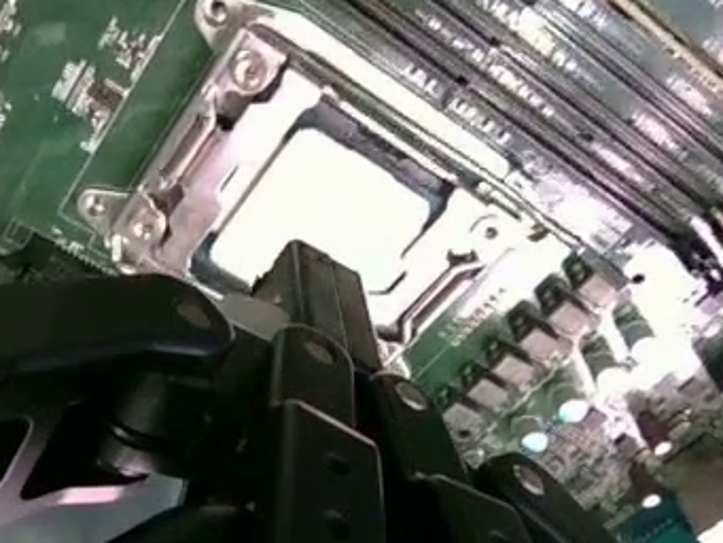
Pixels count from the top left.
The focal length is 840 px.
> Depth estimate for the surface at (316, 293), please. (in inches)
Around 5.7 in.
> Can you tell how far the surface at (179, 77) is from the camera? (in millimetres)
191 mm.
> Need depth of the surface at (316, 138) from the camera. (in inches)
Somewhere near 7.6 in.
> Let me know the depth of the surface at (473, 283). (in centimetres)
22.3 cm from the camera.
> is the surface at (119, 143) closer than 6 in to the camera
Nope.
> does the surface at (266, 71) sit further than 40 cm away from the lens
Nope.
